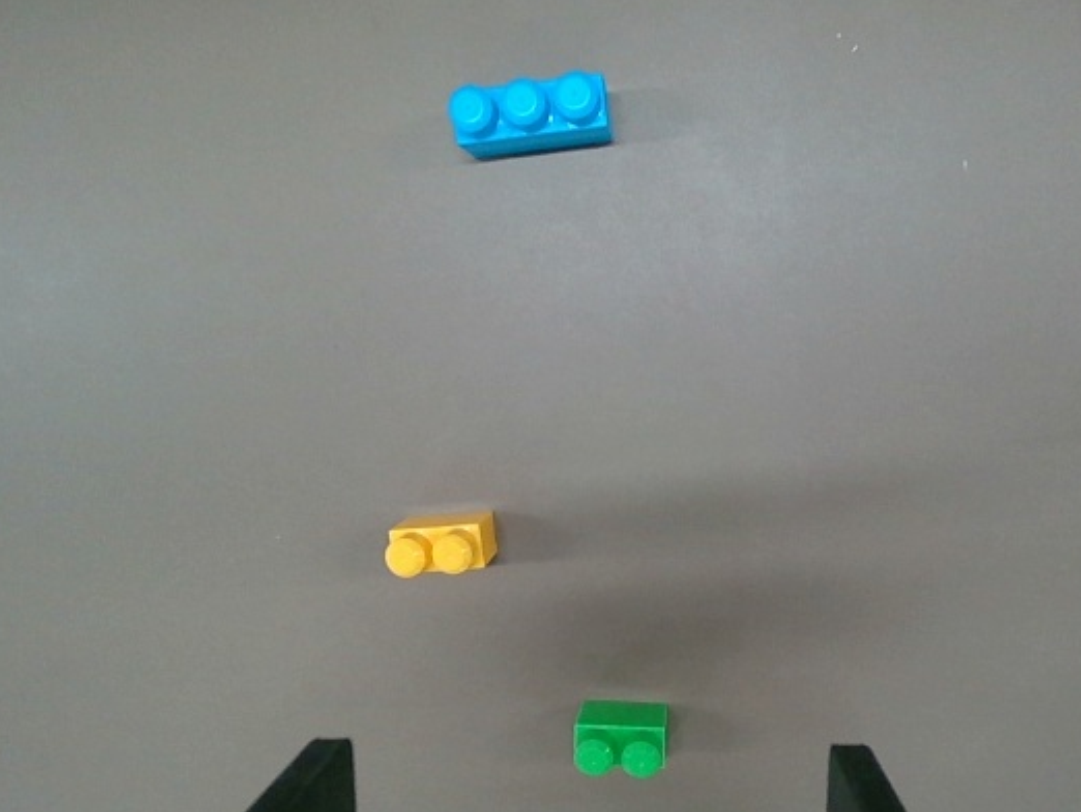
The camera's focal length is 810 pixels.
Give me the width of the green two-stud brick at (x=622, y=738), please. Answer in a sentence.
The real width of the green two-stud brick at (x=622, y=738) is roughly 2.5 inches.
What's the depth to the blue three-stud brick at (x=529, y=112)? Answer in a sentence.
From the lens, the blue three-stud brick at (x=529, y=112) is about 18.7 inches away.
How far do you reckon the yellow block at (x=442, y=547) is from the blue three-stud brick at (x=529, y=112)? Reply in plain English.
Straight-line distance, the yellow block at (x=442, y=547) to the blue three-stud brick at (x=529, y=112): 10.8 inches.
